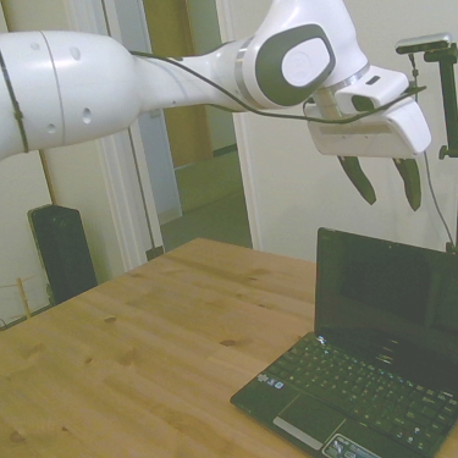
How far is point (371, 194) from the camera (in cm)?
76.2
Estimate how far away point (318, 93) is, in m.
0.635
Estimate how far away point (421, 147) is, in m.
0.607
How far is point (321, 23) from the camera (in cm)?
58.1
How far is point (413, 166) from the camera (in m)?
0.664
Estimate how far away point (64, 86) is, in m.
0.419
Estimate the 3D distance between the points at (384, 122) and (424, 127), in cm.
5.0
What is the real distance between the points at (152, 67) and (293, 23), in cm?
17.6
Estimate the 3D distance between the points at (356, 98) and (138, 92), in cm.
26.6
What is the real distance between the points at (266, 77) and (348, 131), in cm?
18.4
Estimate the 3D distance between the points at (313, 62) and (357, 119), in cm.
12.0
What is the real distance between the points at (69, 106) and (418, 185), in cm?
46.7
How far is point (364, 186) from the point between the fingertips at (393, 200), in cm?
5.0
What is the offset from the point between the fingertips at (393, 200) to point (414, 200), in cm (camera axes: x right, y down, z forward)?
1.7, -0.2, -4.9
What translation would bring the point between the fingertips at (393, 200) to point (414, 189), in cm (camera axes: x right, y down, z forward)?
1.5, -1.7, -5.5
